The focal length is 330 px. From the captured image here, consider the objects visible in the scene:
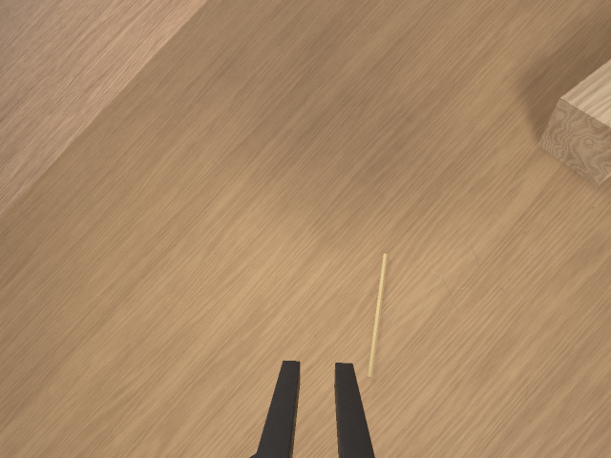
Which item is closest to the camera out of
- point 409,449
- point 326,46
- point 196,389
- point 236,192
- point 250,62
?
point 409,449

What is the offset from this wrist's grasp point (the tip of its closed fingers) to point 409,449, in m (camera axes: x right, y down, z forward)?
(0.056, 0.069, 0.057)

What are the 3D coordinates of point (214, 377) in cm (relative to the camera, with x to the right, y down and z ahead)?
(-7.0, 11.3, 25.3)

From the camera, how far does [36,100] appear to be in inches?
74.40

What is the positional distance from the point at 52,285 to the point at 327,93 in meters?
0.348

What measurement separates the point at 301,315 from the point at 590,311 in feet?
0.578

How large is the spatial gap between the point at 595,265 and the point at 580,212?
0.113ft

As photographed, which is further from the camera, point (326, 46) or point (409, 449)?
point (326, 46)

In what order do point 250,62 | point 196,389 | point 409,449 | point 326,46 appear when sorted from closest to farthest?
point 409,449, point 196,389, point 326,46, point 250,62

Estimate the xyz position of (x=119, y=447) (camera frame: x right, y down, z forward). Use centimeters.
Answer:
(-14.6, 17.2, 26.0)

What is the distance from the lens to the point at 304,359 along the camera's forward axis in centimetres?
23.5

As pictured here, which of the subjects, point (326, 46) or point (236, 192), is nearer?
point (236, 192)

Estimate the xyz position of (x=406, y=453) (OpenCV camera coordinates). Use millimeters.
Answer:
(59, 132, 195)

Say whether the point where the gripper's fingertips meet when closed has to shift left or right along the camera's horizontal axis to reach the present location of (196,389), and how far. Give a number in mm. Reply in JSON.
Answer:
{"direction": "left", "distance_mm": 89}

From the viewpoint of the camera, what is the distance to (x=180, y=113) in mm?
380

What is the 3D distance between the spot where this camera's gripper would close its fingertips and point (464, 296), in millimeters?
124

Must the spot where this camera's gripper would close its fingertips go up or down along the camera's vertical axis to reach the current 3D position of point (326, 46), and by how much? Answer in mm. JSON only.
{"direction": "up", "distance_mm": 247}

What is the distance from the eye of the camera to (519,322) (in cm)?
19.9

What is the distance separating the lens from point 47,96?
186.2 cm

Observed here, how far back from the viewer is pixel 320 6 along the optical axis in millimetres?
362

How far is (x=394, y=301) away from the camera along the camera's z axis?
0.227 metres

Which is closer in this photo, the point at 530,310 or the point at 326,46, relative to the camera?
the point at 530,310

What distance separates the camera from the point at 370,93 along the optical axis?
0.974 feet

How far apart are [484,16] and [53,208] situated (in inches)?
19.57

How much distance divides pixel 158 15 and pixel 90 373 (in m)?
2.013

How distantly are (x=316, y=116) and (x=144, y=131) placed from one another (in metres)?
0.217

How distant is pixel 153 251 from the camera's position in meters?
0.320
